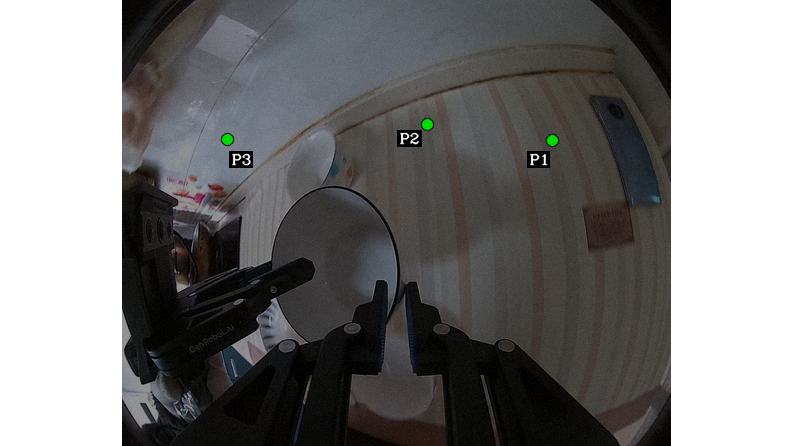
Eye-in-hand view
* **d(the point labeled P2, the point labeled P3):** 38.6 cm
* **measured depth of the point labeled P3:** 29.7 cm
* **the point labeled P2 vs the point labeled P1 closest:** the point labeled P1
